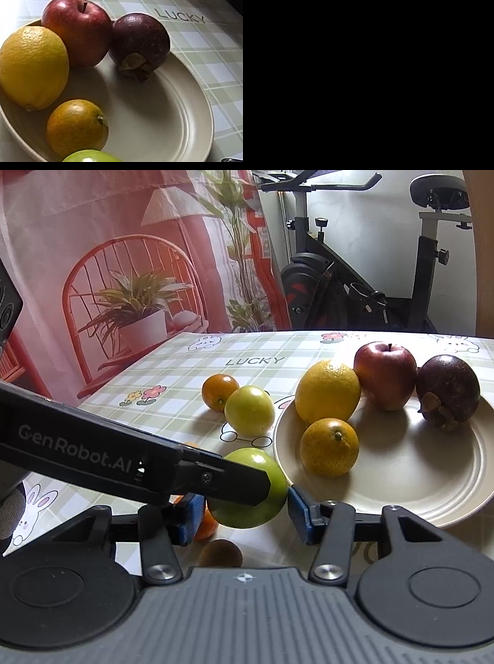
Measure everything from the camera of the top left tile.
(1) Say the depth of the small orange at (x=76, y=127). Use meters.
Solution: 0.213 m.
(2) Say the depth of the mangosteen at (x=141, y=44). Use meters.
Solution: 0.279 m.
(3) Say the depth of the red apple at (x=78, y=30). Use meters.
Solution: 0.260 m.
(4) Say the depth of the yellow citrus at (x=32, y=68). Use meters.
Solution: 0.226 m.
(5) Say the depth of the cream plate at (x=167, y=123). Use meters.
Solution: 0.290 m.
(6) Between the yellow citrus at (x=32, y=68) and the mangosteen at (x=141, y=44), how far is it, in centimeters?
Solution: 10.3 cm.
